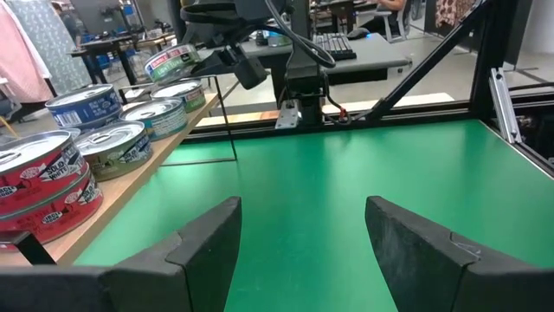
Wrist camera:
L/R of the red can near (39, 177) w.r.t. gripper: left
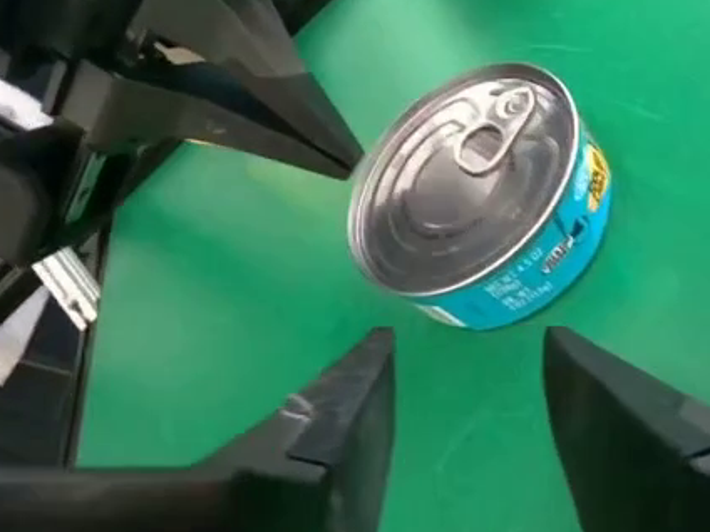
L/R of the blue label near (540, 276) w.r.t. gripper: right
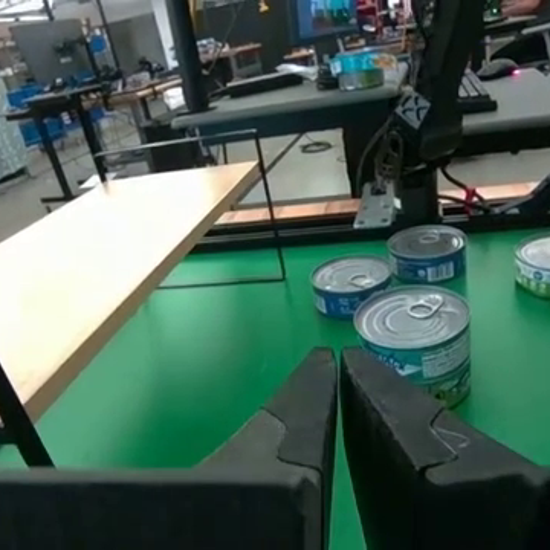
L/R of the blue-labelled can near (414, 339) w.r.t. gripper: right
